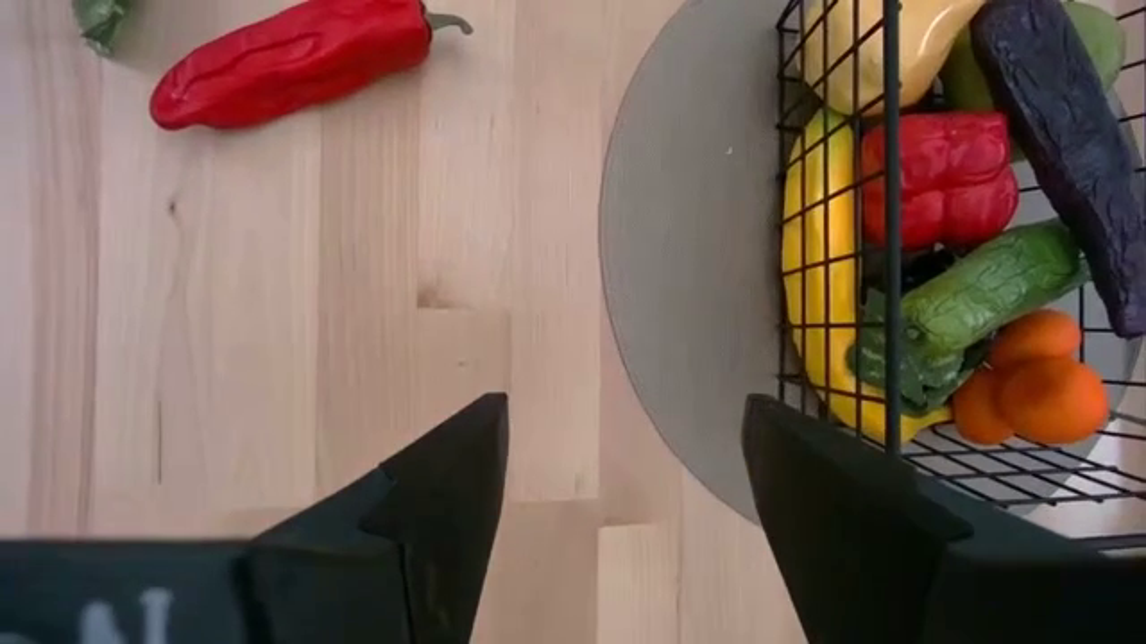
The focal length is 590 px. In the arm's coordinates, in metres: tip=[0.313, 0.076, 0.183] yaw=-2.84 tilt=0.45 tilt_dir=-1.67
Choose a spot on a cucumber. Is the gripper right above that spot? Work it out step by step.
Cucumber: at (1025, 269)
Spot straight below the gripper: (522, 379)
Error right in the picture ≈ 0.206 m
Error up in the picture ≈ 0.049 m
Picture right, in the arm's axes = (cos(yaw), sin(yaw)) = (cos(-2.84), sin(-2.84)) = (-0.955, -0.297)
Picture up, in the arm's axes = (-sin(yaw), cos(yaw)) = (0.297, -0.955)
Move = error right * picture right + error up * picture up = 0.206 * (-0.955, -0.297) + 0.049 * (0.297, -0.955) = (-0.182, -0.108) m
New position = tip + move = (0.313, 0.076) + (-0.182, -0.108) = (0.131, -0.032) m
Length of the move = sqrt((-0.182)^2 + (-0.108)^2) = 0.212 m
Lined up (within 0.02 m)? 0.212 >= 0.02, so no
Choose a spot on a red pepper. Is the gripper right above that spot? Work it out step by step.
Red pepper: at (299, 59)
Spot straight below the gripper: (522, 379)
Error right in the picture ≈ -0.102 m
Error up in the picture ≈ 0.142 m
Picture right, in the arm's axes = (cos(yaw), sin(yaw)) = (cos(-2.84), sin(-2.84)) = (-0.955, -0.297)
Picture up, in the arm's axes = (-sin(yaw), cos(yaw)) = (0.297, -0.955)
Move = error right * picture right + error up * picture up = -0.102 * (-0.955, -0.297) + 0.142 * (0.297, -0.955) = (0.140, -0.105) m
New position = tip + move = (0.313, 0.076) + (0.140, -0.105) = (0.453, -0.029) m
Length of the move = sqrt(0.140^2 + (-0.105)^2) = 0.175 m
Lined up (within 0.02 m)? 0.175 >= 0.02, so no
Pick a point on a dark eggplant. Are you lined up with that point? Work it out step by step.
Dark eggplant: at (1032, 56)
Spot straight below the gripper: (522, 379)
Error right in the picture ≈ 0.218 m
Error up in the picture ≈ 0.146 m
Picture right, in the arm's axes = (cos(yaw), sin(yaw)) = (cos(-2.84), sin(-2.84)) = (-0.955, -0.297)
Picture up, in the arm's axes = (-sin(yaw), cos(yaw)) = (0.297, -0.955)
Move = error right * picture right + error up * picture up = 0.218 * (-0.955, -0.297) + 0.146 * (0.297, -0.955) = (-0.165, -0.204) m
New position = tip + move = (0.313, 0.076) + (-0.165, -0.204) = (0.148, -0.128) m
Length of the move = sqrt((-0.165)^2 + (-0.204)^2) = 0.262 m
Lined up (within 0.02 m)? 0.262 >= 0.02, so no
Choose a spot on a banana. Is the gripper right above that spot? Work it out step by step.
Banana: at (817, 235)
Spot straight below the gripper: (522, 379)
Error right in the picture ≈ 0.146 m
Error up in the picture ≈ 0.073 m
Picture right, in the arm's axes = (cos(yaw), sin(yaw)) = (cos(-2.84), sin(-2.84)) = (-0.955, -0.297)
Picture up, in the arm's axes = (-sin(yaw), cos(yaw)) = (0.297, -0.955)
Move = error right * picture right + error up * picture up = 0.146 * (-0.955, -0.297) + 0.073 * (0.297, -0.955) = (-0.118, -0.113) m
New position = tip + move = (0.313, 0.076) + (-0.118, -0.113) = (0.195, -0.037) m
Length of the move = sqrt((-0.118)^2 + (-0.113)^2) = 0.163 m
Lined up (within 0.02 m)? 0.163 >= 0.02, so no
